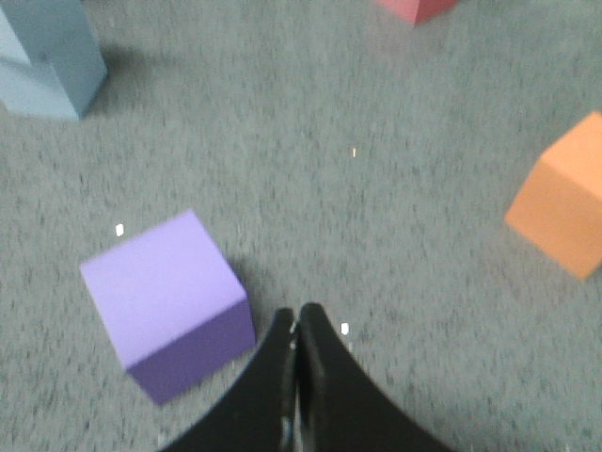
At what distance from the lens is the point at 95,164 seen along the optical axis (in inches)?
13.55

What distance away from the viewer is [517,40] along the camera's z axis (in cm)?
44.0

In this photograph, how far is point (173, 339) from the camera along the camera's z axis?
0.208 meters

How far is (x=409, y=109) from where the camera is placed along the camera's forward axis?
1.255ft

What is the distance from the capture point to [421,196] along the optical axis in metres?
0.329

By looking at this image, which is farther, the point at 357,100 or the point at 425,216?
the point at 357,100

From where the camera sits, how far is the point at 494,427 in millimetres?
241

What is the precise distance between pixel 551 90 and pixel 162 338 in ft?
1.222

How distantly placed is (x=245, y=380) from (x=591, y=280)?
11.20 inches

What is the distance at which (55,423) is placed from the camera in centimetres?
24.1

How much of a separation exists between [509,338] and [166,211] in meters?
0.230

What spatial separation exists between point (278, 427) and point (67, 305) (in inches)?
9.93

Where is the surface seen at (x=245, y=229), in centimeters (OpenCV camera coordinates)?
(-3.5, 1.0, 31.2)

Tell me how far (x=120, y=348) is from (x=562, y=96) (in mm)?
389

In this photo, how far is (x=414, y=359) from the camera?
0.261 m

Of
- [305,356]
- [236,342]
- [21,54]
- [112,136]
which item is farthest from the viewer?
[112,136]

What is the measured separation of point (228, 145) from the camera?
1.172 ft

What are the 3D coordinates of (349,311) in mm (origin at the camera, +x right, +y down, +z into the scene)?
(31, 58, 278)

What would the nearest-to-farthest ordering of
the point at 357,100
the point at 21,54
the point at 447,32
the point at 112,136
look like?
1. the point at 21,54
2. the point at 112,136
3. the point at 357,100
4. the point at 447,32

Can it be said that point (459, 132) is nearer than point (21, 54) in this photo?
No

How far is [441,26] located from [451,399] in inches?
13.77

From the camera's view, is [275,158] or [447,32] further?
[447,32]

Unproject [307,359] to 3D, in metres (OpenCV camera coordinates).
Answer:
(0.002, 0.029, 0.092)
